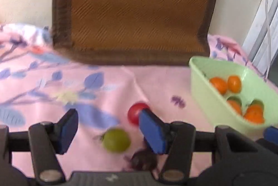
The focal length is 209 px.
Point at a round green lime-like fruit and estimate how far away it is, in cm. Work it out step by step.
Position in the image: (115, 140)
Edges: (102, 146), (129, 135)
Size in pixels = √((129 − 102)² + (146 − 135)²) = 29 px
True size ≈ 2.8 cm
Depth = focal length × true size / size in pixels = 209 × 2.8 / 29 = 20.2 cm
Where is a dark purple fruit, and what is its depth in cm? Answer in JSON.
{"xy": [141, 160], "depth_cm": 18.0}
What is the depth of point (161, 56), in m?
0.420
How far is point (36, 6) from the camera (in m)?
0.365
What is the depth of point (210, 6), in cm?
46.4
